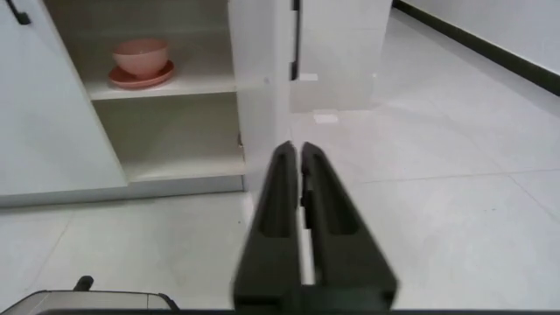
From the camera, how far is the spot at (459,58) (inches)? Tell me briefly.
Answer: About 63.5in from the camera.
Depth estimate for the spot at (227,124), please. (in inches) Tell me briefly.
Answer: That's 40.0in.
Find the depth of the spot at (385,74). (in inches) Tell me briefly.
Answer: Its depth is about 59.1in.
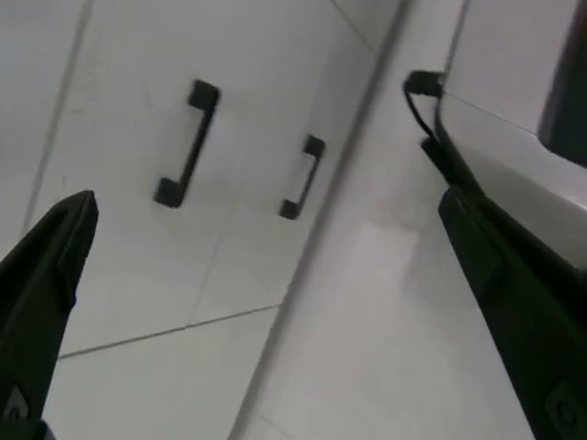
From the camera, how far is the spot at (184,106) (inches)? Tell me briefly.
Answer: About 12.9in from the camera.
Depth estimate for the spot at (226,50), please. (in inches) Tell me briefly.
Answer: That's 13.6in.
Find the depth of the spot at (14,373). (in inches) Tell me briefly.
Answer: Its depth is about 2.9in.
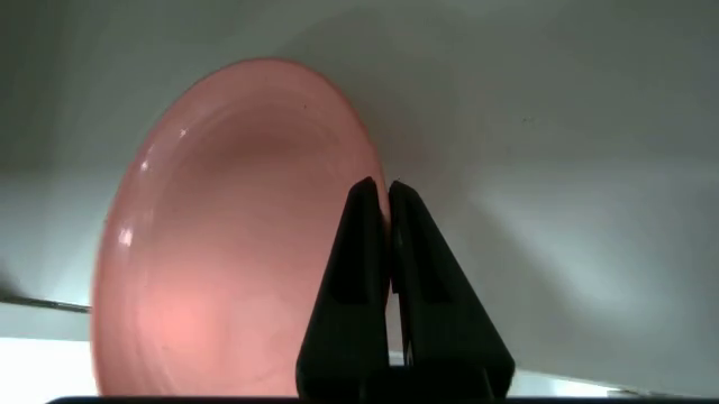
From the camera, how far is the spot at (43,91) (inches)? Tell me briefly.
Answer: About 10.0in from the camera.
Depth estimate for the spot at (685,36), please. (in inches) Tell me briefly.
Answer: That's 5.1in.
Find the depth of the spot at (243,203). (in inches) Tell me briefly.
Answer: Its depth is about 6.7in.
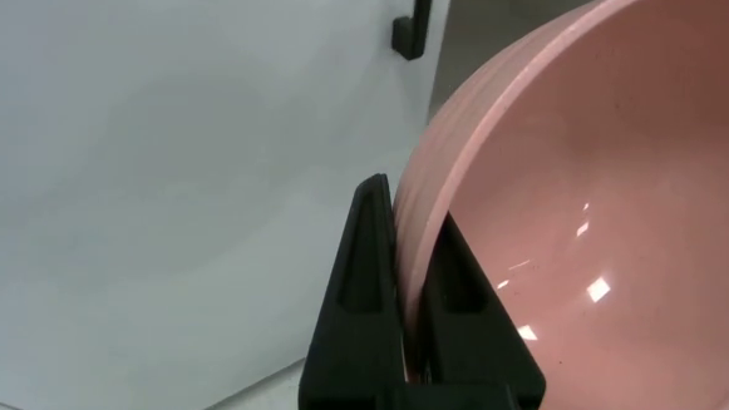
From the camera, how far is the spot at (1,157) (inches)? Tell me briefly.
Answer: About 7.7in from the camera.
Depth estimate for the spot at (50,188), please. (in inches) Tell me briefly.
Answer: That's 8.6in.
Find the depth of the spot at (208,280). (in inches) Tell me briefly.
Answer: Its depth is about 13.4in.
